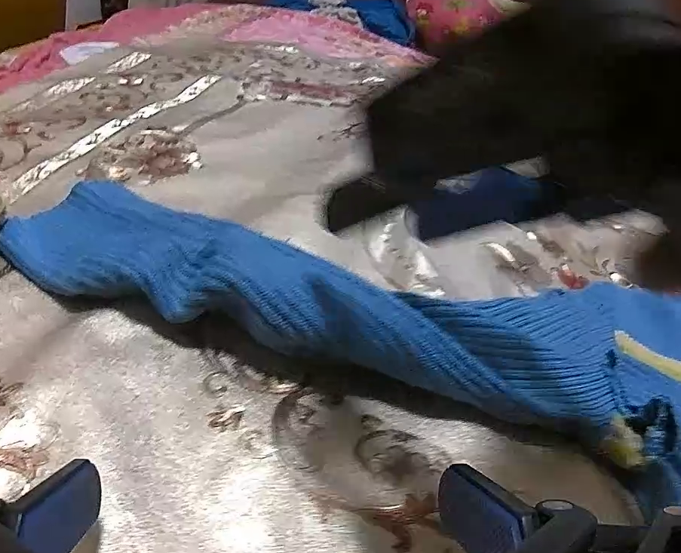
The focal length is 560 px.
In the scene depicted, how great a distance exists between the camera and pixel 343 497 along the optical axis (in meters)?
0.17

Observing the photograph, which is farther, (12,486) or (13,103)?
(13,103)

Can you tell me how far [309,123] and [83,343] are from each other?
347 millimetres

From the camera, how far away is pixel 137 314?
0.756 feet

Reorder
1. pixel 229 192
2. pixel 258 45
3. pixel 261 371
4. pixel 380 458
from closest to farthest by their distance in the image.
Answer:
1. pixel 380 458
2. pixel 261 371
3. pixel 229 192
4. pixel 258 45

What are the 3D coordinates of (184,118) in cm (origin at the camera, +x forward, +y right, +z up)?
(45.7, -13.0, 13.8)

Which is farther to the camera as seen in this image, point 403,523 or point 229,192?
point 229,192

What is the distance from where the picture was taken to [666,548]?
76mm

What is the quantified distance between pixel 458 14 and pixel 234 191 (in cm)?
150.1

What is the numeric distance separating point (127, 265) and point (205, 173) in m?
0.16

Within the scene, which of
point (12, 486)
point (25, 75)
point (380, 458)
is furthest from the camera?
point (25, 75)

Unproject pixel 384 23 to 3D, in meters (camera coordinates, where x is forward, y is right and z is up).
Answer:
(1.690, 0.160, 0.816)

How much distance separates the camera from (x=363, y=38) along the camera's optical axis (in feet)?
3.58

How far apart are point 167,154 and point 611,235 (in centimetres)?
38.4

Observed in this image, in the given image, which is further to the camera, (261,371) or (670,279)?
(261,371)

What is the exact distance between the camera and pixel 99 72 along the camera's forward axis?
1.786 feet

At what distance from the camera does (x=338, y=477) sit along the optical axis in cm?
18.0

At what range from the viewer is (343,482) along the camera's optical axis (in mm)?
179

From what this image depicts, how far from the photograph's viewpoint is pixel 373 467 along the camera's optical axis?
18.6cm

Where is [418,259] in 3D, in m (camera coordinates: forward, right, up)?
(0.318, 0.044, 0.010)

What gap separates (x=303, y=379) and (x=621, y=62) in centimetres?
16.6

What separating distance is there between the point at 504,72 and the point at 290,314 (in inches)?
5.12

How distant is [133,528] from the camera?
0.15 metres
